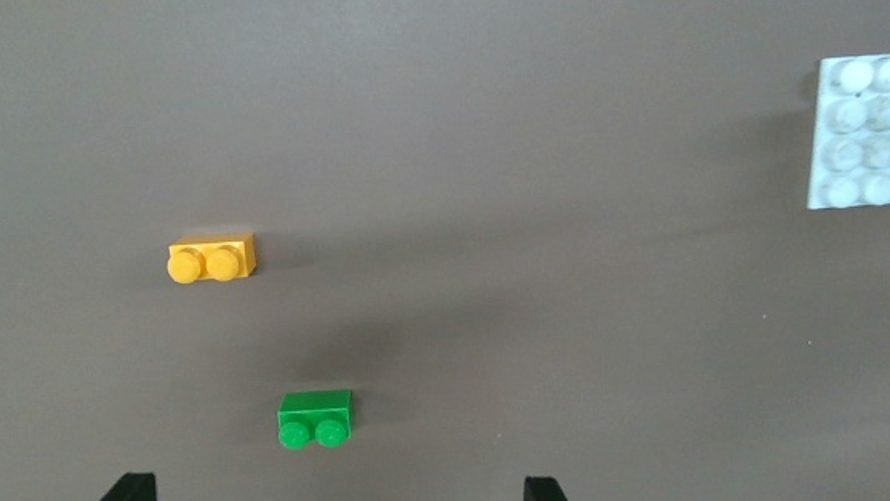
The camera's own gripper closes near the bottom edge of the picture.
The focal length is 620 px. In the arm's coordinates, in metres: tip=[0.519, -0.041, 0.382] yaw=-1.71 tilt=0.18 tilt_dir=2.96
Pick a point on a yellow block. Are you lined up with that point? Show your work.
Yellow block: pixel (205, 256)
Where the gripper would land: (373, 208)
Offset right in the picture ~ -0.136 m
Offset up in the picture ~ -0.029 m
Picture right, in the arm's axes = (cos(yaw), sin(yaw)) = (cos(-1.71), sin(-1.71)) = (-0.139, -0.990)
Picture up, in the arm's axes = (-sin(yaw), cos(yaw)) = (0.990, -0.139)
Move = offset right * picture right + offset up * picture up = -0.136 * (-0.139, -0.990) + (-0.029) * (0.990, -0.139) = (-0.010, 0.139) m
Goal = tip + move = (0.519, -0.041) + (-0.010, 0.139) = (0.509, 0.098) m
Length of the move = sqrt((-0.010)**2 + 0.139**2) = 0.139 m
Lined up (within 0.02 m)? 0.139 >= 0.02, so no
